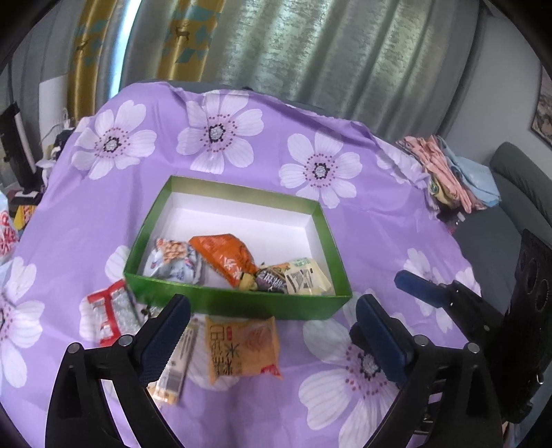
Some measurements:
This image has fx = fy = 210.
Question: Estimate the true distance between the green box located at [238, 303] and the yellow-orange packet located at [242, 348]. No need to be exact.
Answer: 0.05 m

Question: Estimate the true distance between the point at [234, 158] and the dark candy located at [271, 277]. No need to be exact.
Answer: 0.38 m

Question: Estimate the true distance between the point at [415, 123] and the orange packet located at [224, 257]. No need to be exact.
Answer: 1.37 m

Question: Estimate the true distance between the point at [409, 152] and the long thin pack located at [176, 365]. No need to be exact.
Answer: 0.91 m

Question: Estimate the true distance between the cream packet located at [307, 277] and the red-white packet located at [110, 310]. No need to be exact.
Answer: 0.27 m

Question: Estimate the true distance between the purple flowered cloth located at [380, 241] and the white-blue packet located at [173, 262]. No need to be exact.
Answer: 0.45 m

